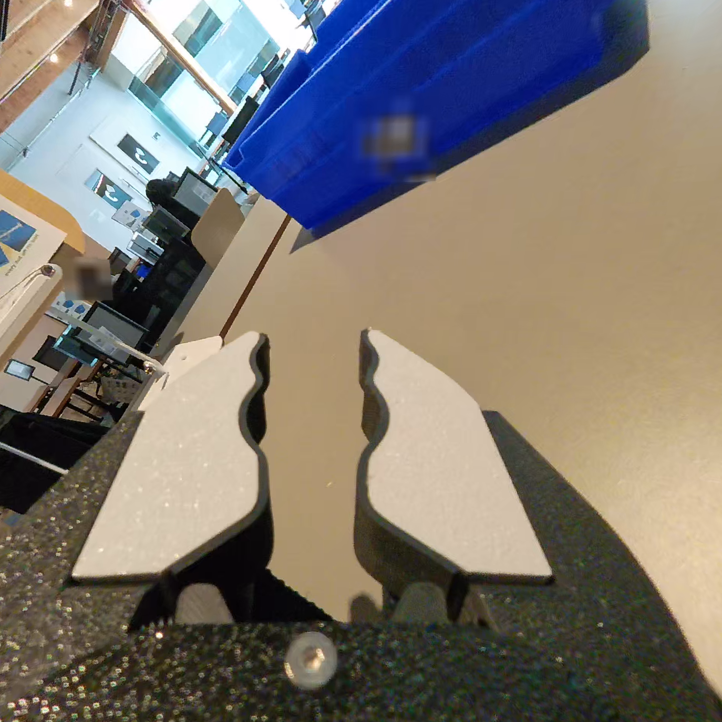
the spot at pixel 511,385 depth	18.2 cm
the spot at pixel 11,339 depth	38.0 cm
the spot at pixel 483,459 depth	8.6 cm
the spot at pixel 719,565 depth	11.5 cm
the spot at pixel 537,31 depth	25.9 cm
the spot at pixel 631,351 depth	16.0 cm
